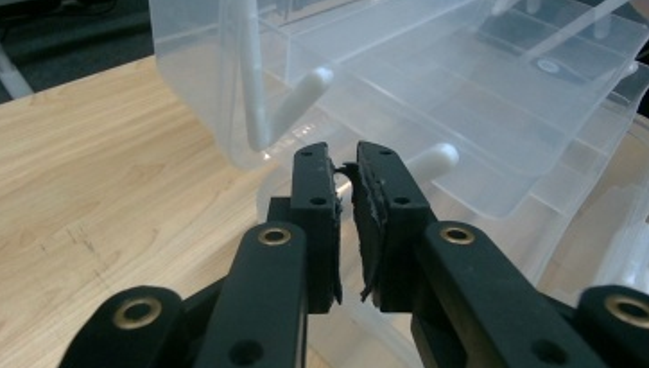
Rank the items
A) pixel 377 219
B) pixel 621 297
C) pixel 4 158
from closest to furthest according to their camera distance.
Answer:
pixel 621 297
pixel 377 219
pixel 4 158

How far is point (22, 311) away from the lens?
0.26 metres

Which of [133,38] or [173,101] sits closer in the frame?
[173,101]

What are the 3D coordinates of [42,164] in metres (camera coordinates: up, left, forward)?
(0.018, 0.262, 0.348)

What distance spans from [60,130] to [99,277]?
18.6cm

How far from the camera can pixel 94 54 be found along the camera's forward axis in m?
1.57

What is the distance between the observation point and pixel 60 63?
1.49 metres

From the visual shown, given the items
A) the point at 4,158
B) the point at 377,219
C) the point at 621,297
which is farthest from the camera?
the point at 4,158

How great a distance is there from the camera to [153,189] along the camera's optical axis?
1.139 ft

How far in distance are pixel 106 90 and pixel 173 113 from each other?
8.7 cm

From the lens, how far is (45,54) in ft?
4.99

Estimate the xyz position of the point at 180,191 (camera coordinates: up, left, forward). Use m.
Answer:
(-0.007, 0.132, 0.351)

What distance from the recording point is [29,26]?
5.381 ft

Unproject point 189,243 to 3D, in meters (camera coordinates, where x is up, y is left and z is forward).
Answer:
(-0.049, 0.111, 0.315)

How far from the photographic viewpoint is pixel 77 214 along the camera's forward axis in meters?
0.32

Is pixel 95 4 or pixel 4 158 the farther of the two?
pixel 95 4

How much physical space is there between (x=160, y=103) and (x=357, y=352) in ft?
1.10

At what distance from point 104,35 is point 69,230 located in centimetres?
171.9

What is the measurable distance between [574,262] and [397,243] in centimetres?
35.1

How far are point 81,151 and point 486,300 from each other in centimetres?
40.5

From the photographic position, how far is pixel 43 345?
24.8 centimetres

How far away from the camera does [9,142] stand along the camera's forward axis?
360 millimetres

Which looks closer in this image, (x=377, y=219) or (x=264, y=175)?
(x=377, y=219)
